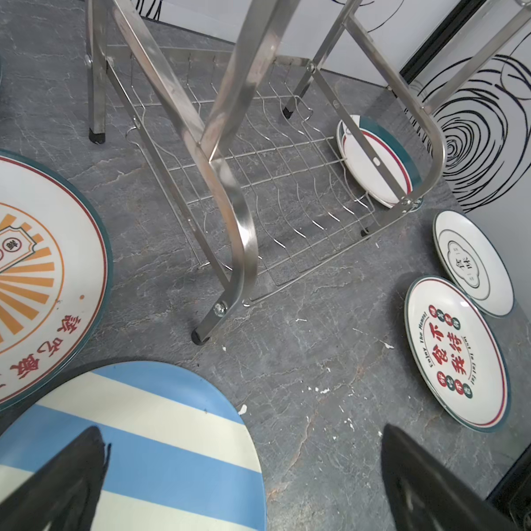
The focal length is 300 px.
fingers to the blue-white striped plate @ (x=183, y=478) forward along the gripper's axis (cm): 7.7
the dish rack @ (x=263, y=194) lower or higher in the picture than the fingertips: higher
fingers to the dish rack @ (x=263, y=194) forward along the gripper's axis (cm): 33.6
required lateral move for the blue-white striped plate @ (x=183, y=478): left
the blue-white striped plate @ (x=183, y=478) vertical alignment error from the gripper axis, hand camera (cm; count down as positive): 14.9
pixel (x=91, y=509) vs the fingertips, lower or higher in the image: lower
